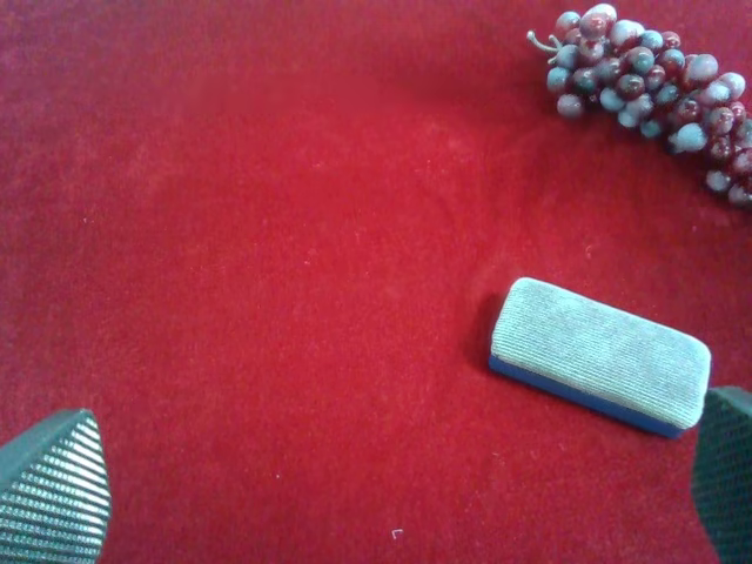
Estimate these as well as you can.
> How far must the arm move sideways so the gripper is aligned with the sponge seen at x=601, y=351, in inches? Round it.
Right by 5 in.
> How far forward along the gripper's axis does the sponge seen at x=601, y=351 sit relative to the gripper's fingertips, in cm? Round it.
Approx. 24 cm.
